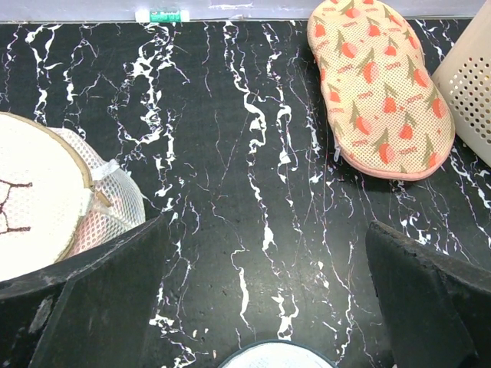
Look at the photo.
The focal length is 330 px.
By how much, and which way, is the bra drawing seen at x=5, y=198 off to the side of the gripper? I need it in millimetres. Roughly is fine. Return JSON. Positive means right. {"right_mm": -218}
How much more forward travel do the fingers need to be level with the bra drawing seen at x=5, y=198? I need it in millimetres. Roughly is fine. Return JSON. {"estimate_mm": 84}
